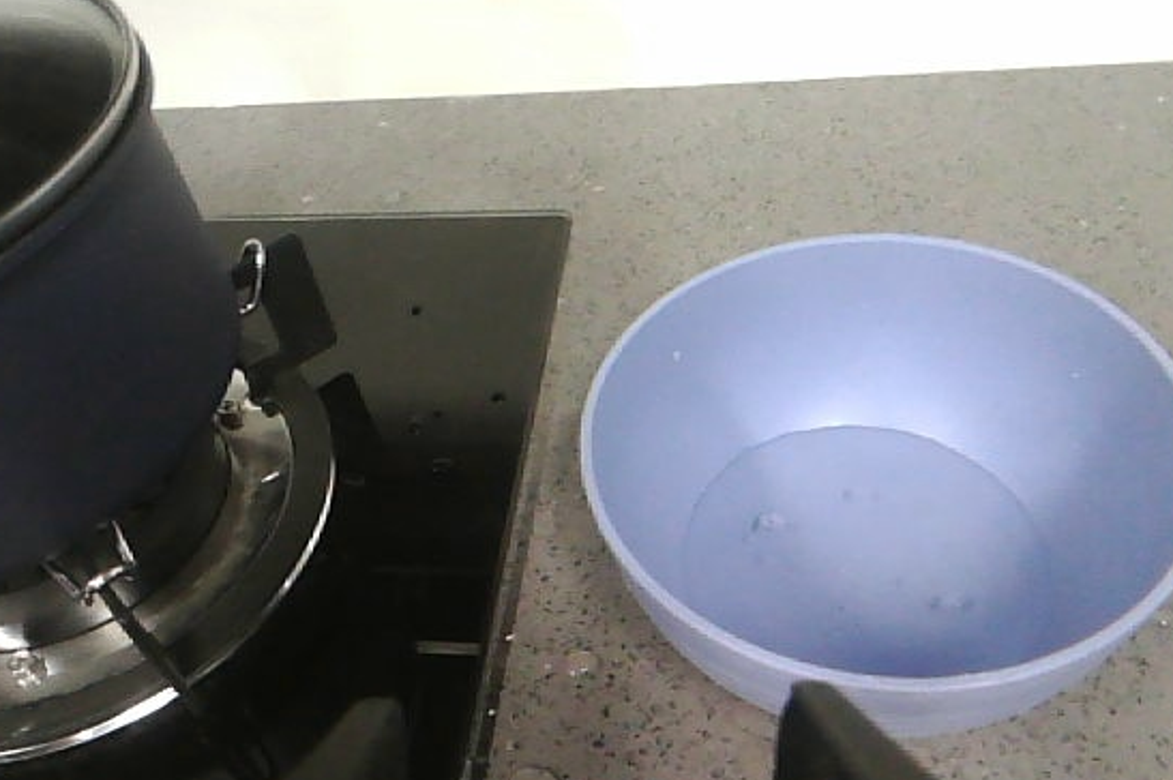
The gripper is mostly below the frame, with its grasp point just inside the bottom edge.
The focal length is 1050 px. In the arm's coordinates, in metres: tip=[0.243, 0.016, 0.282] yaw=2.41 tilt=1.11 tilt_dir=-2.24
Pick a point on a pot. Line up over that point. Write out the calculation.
Pot: at (69, 316)
Spot straight below the gripper: below the picture
Gap right in the picture ≈ -0.121 m
Gap up in the picture ≈ 0.138 m
Picture right, in the arm's axes = (cos(yaw), sin(yaw)) = (cos(2.41), sin(2.41)) = (-0.744, 0.668)
Picture up, in the arm's axes = (-sin(yaw), cos(yaw)) = (-0.668, -0.744)
Move = gap right · picture right + gap up · picture up = -0.121 · (-0.744, 0.668) + 0.138 · (-0.668, -0.744) = (-0.002, -0.183) m
Goal = tip + move = (0.243, 0.016) + (-0.002, -0.183) = (0.241, -0.167) m
Length of the move = √((-0.002)² + (-0.183)²) = 0.183 m
Lined up before the move (within 0.02 m)? 0.183 ≥ 0.02, so no
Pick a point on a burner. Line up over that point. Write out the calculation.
Burner: at (22, 673)
Spot straight below the gripper: below the picture
Gap right in the picture ≈ -0.187 m
Gap up in the picture ≈ 0.118 m
Picture right, in the arm's axes = (cos(yaw), sin(yaw)) = (cos(2.41), sin(2.41)) = (-0.744, 0.668)
Picture up, in the arm's axes = (-sin(yaw), cos(yaw)) = (-0.668, -0.744)
Move = gap right · picture right + gap up · picture up = -0.187 · (-0.744, 0.668) + 0.118 · (-0.668, -0.744) = (0.060, -0.213) m
Goal = tip + move = (0.243, 0.016) + (0.060, -0.213) = (0.303, -0.197) m
Length of the move = √(0.060² + (-0.213)²) = 0.221 m
Lined up before the move (within 0.02 m)? 0.221 ≥ 0.02, so no
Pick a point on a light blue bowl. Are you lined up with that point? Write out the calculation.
Light blue bowl: at (899, 470)
Spot straight below the gripper: below the picture
Gap right in the picture ≈ 0.079 m
Gap up in the picture ≈ 0.166 m
Picture right, in the arm's axes = (cos(yaw), sin(yaw)) = (cos(2.41), sin(2.41)) = (-0.744, 0.668)
Picture up, in the arm's axes = (-sin(yaw), cos(yaw)) = (-0.668, -0.744)
Move = gap right · picture right + gap up · picture up = 0.079 · (-0.744, 0.668) + 0.166 · (-0.668, -0.744) = (-0.170, -0.071) m
Goal = tip + move = (0.243, 0.016) + (-0.170, -0.071) = (0.073, -0.055) m
Length of the move = √((-0.170)² + (-0.071)²) = 0.184 m
Lined up (within 0.02 m)? 0.184 ≥ 0.02, so no
